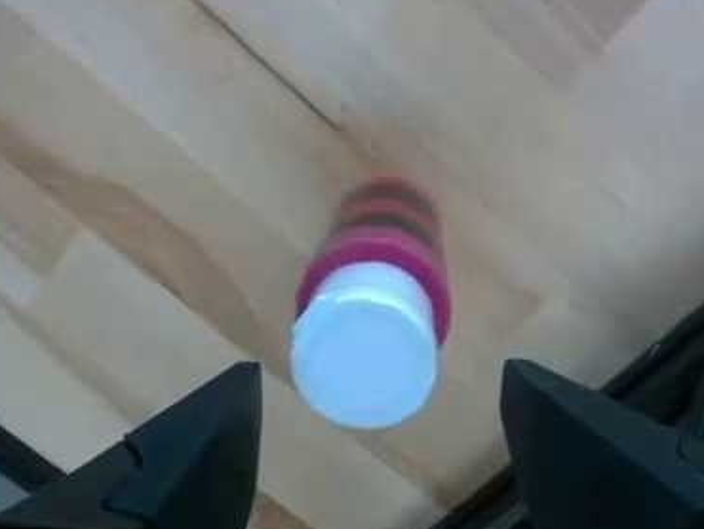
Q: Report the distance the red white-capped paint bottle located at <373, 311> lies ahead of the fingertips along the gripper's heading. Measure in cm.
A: The red white-capped paint bottle located at <373, 311>: 0.7 centimeters.
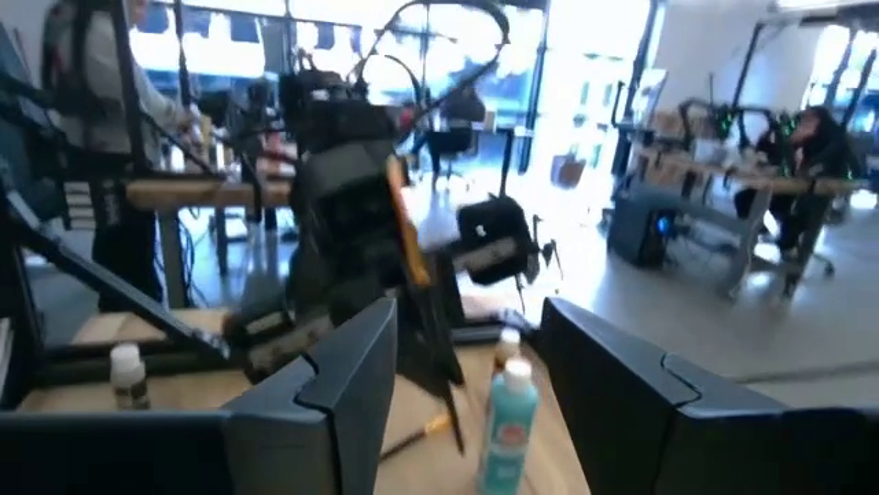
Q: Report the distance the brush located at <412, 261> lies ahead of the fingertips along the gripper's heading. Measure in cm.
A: The brush located at <412, 261>: 13.1 centimeters.
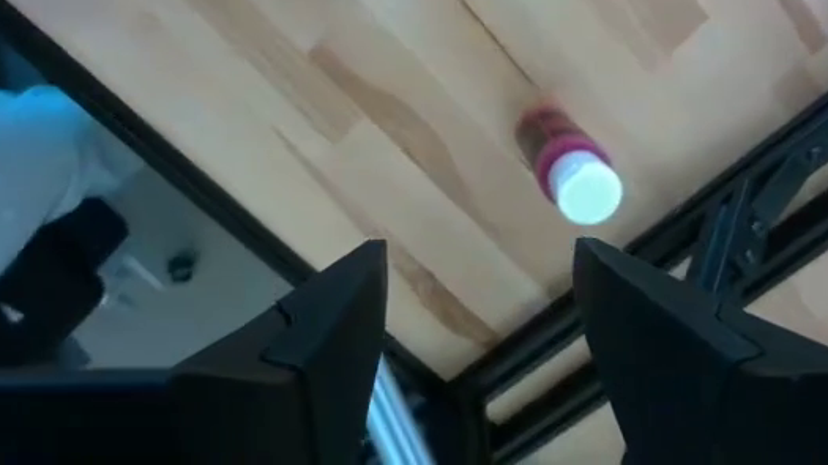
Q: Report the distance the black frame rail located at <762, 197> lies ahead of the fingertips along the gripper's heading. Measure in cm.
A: The black frame rail located at <762, 197>: 16.0 centimeters.
